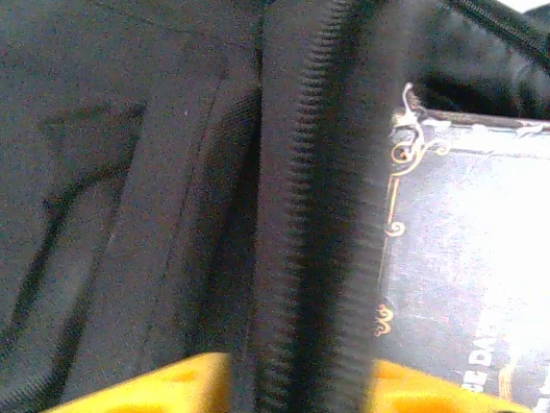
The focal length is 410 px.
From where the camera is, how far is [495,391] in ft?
0.45

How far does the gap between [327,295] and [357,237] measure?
0.039ft

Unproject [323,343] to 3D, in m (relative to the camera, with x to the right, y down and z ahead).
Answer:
(0.009, 0.024, 0.071)

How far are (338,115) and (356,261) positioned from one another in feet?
0.09

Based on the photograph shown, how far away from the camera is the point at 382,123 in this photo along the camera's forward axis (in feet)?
0.26

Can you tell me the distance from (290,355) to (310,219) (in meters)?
0.03

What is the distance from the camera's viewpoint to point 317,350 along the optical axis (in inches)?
2.81

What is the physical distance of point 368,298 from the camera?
72 mm

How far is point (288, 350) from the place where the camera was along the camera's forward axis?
0.240ft

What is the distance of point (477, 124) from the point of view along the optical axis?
119 millimetres

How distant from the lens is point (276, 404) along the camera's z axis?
7.2cm

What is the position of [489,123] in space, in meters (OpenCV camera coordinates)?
(0.062, -0.024, 0.118)

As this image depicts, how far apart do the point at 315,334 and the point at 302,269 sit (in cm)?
1.2

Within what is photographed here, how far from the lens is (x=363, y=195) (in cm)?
7.6

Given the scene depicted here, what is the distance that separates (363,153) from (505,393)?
0.11 metres

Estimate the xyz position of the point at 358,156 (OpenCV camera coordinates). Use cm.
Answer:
(1.6, -0.9, 7.8)

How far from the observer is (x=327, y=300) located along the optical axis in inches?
2.87
